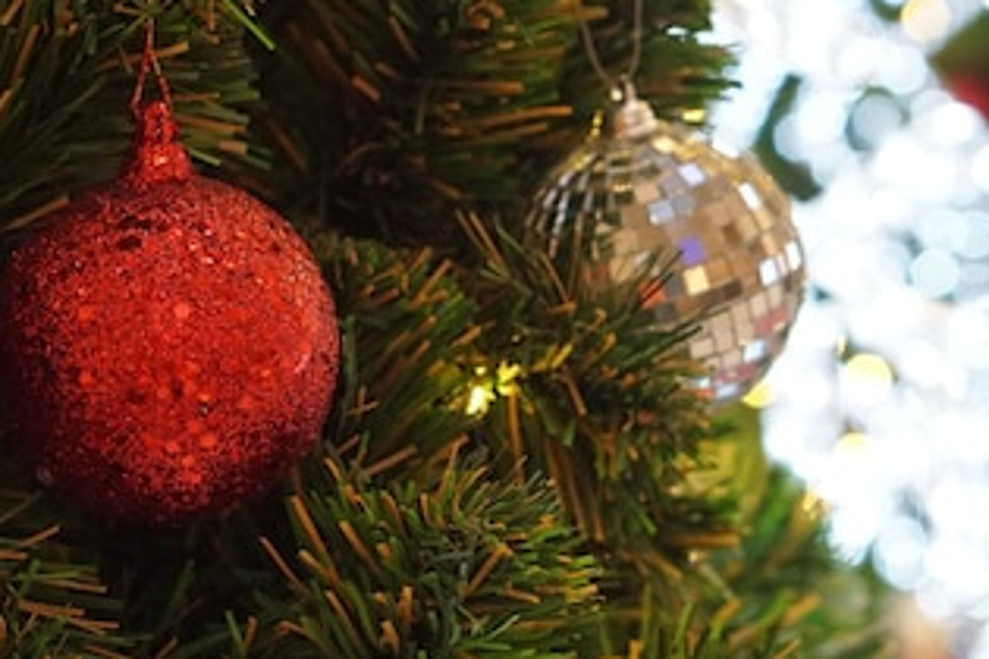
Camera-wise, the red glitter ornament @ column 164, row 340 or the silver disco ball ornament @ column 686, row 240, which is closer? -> Looks like the red glitter ornament.
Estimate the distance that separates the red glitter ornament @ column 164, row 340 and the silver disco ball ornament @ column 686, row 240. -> I get 0.183 metres.
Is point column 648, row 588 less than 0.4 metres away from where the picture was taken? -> no
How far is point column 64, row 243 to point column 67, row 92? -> Somewhere around 0.049 metres.
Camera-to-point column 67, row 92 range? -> Its depth is about 0.711 metres.
